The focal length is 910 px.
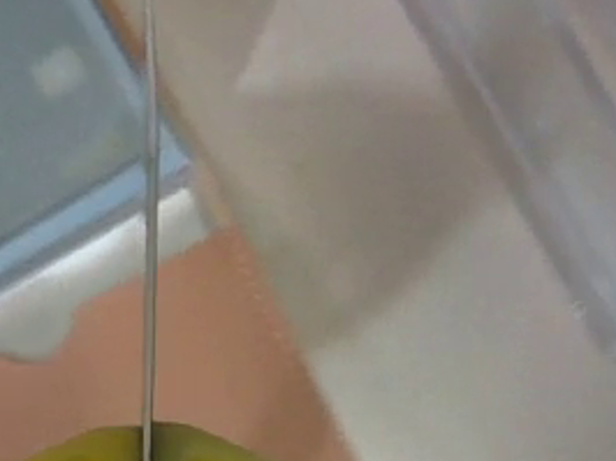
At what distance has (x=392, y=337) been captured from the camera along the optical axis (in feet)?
0.688

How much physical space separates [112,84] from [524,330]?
0.338ft

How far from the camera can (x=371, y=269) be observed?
209 mm

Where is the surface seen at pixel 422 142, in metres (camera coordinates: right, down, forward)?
(0.024, -0.020, 0.206)

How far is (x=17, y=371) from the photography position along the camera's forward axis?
20.2 centimetres

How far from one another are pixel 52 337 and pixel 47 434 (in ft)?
0.070

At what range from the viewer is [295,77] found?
20.7 centimetres

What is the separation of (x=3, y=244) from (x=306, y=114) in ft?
0.245

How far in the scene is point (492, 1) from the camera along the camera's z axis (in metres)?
0.203

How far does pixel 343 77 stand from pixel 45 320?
0.087 metres

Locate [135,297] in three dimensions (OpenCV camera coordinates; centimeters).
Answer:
(-3.8, 1.5, 20.0)

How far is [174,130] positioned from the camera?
20.6 centimetres

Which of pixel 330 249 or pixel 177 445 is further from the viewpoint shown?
pixel 330 249

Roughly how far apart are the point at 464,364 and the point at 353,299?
0.027 metres

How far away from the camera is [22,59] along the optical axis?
0.644 ft

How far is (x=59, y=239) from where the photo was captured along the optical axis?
0.201 metres

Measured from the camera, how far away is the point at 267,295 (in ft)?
0.692

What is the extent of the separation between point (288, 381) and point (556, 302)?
60 mm

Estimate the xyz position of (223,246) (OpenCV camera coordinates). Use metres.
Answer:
(-0.019, 0.003, 0.199)
